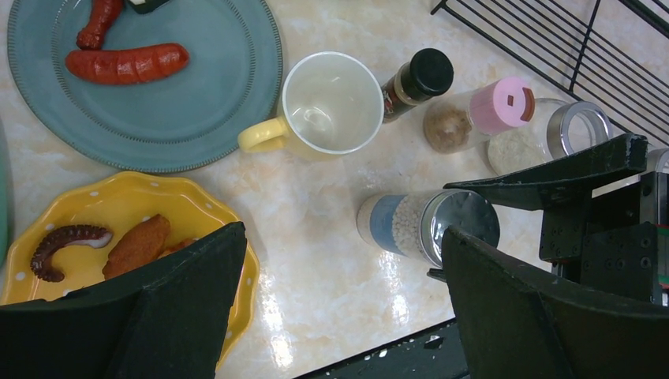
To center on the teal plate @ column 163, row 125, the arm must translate left.
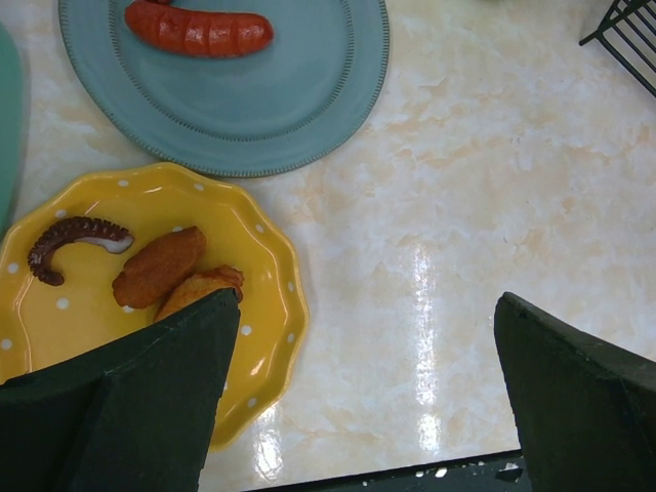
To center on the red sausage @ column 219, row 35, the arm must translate left.
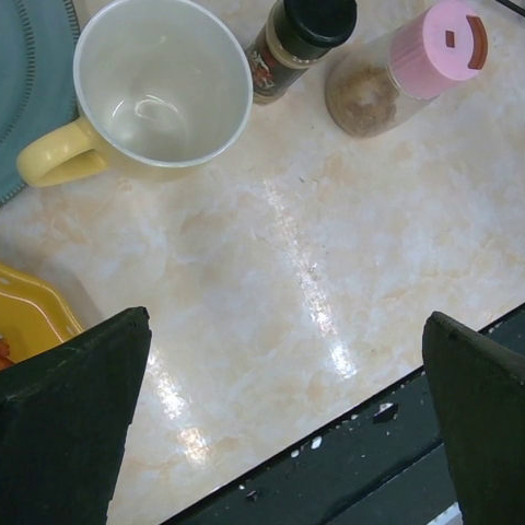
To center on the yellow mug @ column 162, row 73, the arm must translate left.
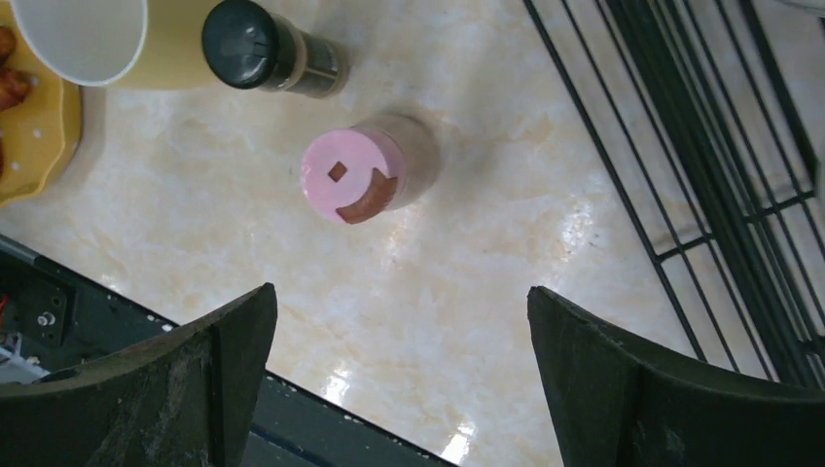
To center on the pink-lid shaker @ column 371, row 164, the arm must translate left.
